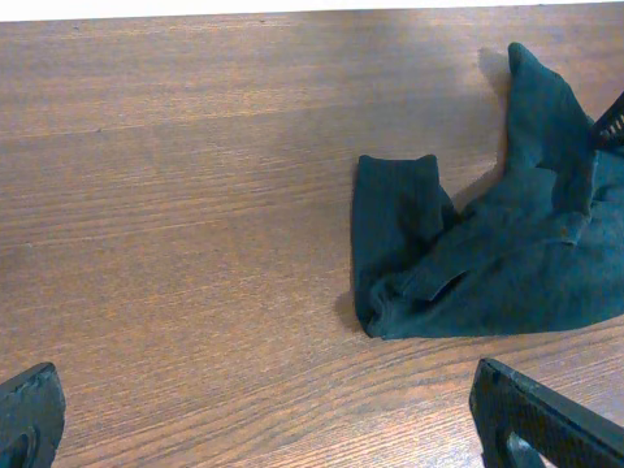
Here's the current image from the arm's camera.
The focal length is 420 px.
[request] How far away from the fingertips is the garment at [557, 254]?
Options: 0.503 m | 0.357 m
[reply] 0.357 m
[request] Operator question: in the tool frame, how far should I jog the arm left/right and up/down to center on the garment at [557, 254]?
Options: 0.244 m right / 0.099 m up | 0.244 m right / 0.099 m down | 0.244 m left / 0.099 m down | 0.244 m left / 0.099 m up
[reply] 0.244 m right / 0.099 m down
